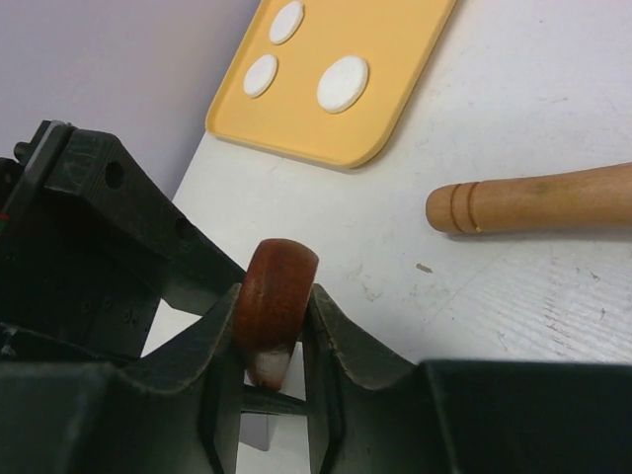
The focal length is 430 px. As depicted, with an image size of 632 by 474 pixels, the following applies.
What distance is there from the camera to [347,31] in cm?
41.6

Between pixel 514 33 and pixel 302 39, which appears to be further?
pixel 302 39

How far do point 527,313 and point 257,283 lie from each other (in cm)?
18.3

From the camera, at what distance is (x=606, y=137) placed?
0.758 feet

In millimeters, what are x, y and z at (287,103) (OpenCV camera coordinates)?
(-30, -139, 445)

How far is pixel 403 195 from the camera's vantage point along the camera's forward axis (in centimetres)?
30.8

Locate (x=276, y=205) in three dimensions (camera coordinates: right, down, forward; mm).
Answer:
(-37, -29, 404)

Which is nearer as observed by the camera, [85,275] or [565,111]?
[85,275]

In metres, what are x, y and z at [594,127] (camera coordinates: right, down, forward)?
(0.147, -0.058, 0.237)

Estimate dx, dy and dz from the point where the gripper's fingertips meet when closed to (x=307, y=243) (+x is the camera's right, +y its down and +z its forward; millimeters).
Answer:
(7, -13, 208)

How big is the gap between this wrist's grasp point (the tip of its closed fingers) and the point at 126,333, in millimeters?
64

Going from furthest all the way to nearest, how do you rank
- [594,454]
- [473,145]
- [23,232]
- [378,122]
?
[378,122] → [473,145] → [23,232] → [594,454]

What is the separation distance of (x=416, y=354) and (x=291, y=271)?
7.49 inches

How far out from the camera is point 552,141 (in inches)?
9.82

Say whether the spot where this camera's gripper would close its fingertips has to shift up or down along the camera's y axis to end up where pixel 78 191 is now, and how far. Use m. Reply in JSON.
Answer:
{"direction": "up", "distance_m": 0.030}

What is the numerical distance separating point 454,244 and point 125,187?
203 mm

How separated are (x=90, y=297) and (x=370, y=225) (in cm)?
21.6

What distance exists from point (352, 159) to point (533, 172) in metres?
0.14

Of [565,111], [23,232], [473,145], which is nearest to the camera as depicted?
[23,232]

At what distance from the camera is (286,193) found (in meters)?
0.40

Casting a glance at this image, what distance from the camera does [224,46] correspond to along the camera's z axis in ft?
1.88

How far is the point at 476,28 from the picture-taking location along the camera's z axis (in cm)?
31.4

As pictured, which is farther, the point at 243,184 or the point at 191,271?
the point at 243,184

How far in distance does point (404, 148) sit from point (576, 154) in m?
0.11

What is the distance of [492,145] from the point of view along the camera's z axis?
0.27m

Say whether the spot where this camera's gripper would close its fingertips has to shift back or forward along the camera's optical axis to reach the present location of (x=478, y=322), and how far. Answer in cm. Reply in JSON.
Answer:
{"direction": "forward", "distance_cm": 9.4}

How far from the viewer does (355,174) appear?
1.138ft
